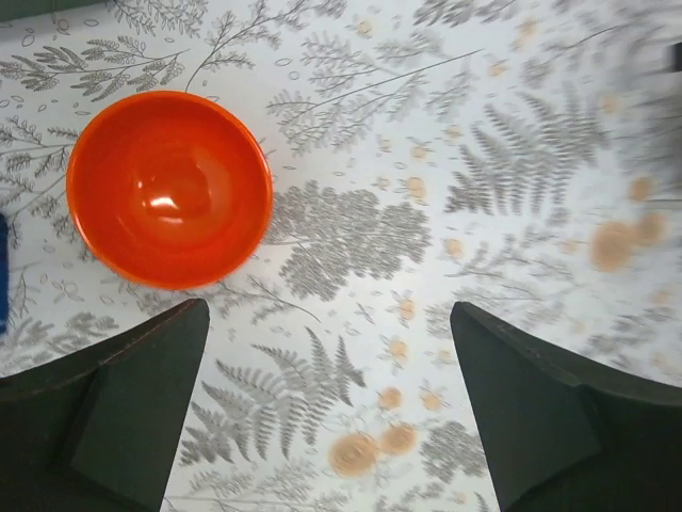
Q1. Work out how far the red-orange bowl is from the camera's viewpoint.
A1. 267 mm

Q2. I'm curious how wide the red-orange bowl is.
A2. 109 mm

